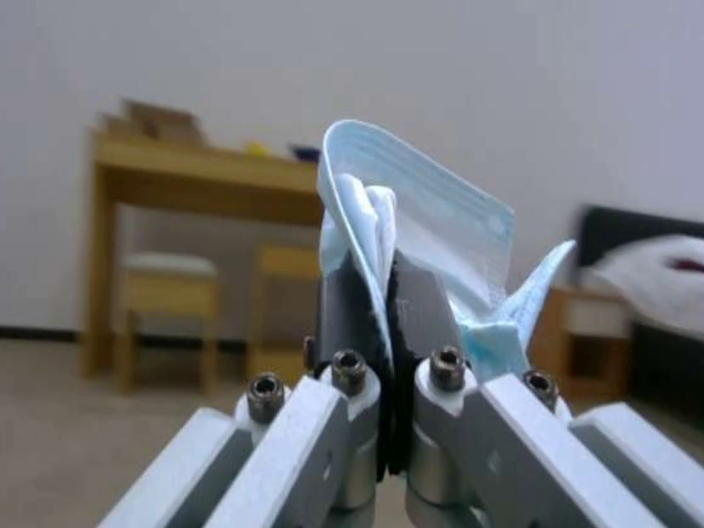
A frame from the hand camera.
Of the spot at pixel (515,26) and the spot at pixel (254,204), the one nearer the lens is the spot at pixel (254,204).
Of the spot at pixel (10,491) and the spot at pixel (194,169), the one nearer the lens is the spot at pixel (10,491).
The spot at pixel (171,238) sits 204 cm from the camera.
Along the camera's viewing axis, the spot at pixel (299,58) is 212 cm out.
